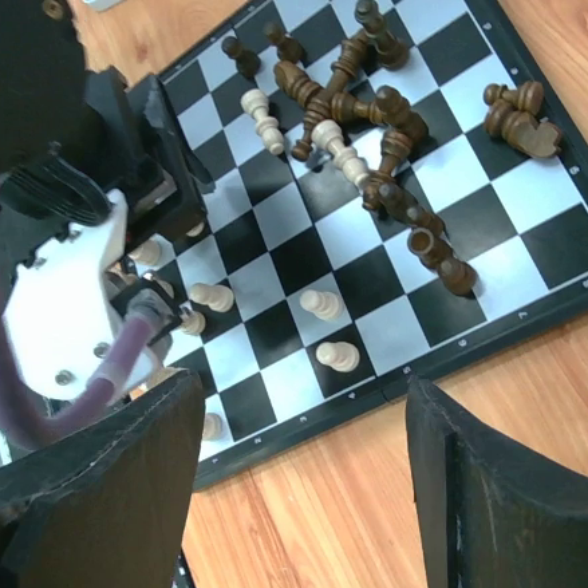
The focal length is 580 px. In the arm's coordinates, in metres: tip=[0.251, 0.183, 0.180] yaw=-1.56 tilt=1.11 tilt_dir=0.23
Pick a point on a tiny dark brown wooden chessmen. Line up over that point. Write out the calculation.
Tiny dark brown wooden chessmen: at (237, 52)
Spot straight below the gripper: (446, 407)
Error right in the picture ≈ -0.110 m
Error up in the picture ≈ 0.216 m
Picture right, in the arm's axes = (cos(yaw), sin(yaw)) = (cos(-1.56), sin(-1.56)) = (0.011, -1.000)
Picture up, in the arm's axes = (-sin(yaw), cos(yaw)) = (1.000, 0.011)
Move = error right × picture right + error up × picture up = -0.110 × (0.011, -1.000) + 0.216 × (1.000, 0.011) = (0.215, 0.112) m
Target = tip + move = (0.251, 0.183) + (0.215, 0.112) = (0.466, 0.295) m
Length of the move = √(0.215² + 0.112²) = 0.242 m
Lined up before the move (within 0.02 m)? 0.242 ≥ 0.02, so no
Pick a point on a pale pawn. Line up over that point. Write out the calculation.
Pale pawn: at (253, 101)
Spot straight below the gripper: (446, 407)
Error right in the picture ≈ -0.101 m
Error up in the picture ≈ 0.184 m
Picture right, in the arm's axes = (cos(yaw), sin(yaw)) = (cos(-1.56), sin(-1.56)) = (0.011, -1.000)
Picture up, in the arm's axes = (-sin(yaw), cos(yaw)) = (1.000, 0.011)
Move = error right × picture right + error up × picture up = -0.101 × (0.011, -1.000) + 0.184 × (1.000, 0.011) = (0.183, 0.103) m
Target = tip + move = (0.251, 0.183) + (0.183, 0.103) = (0.434, 0.286) m
Length of the move = √(0.183² + 0.103²) = 0.210 m
Lined up before the move (within 0.02 m)? 0.210 ≥ 0.02, so no
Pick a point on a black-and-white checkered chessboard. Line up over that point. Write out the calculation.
Black-and-white checkered chessboard: at (541, 228)
Spot straight below the gripper: (446, 407)
Error right in the picture ≈ 0.055 m
Error up in the picture ≈ 0.083 m
Picture right, in the arm's axes = (cos(yaw), sin(yaw)) = (cos(-1.56), sin(-1.56)) = (0.011, -1.000)
Picture up, in the arm's axes = (-sin(yaw), cos(yaw)) = (1.000, 0.011)
Move = error right × picture right + error up × picture up = 0.055 × (0.011, -1.000) + 0.083 × (1.000, 0.011) = (0.084, -0.054) m
Target = tip + move = (0.251, 0.183) + (0.084, -0.054) = (0.335, 0.129) m
Length of the move = √(0.084² + (-0.054)²) = 0.100 m
Lined up before the move (within 0.02 m)? 0.100 ≥ 0.02, so no
